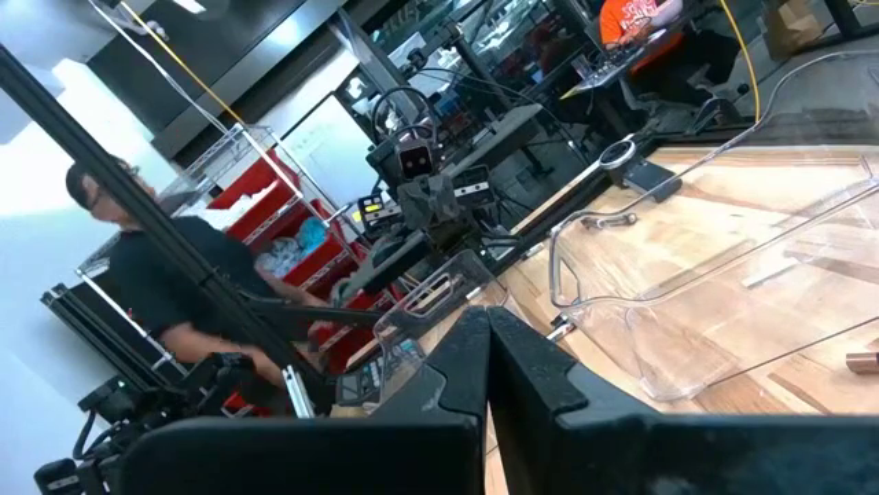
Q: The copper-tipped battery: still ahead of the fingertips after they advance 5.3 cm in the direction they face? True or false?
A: true
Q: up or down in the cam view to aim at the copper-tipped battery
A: down
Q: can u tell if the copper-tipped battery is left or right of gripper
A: right
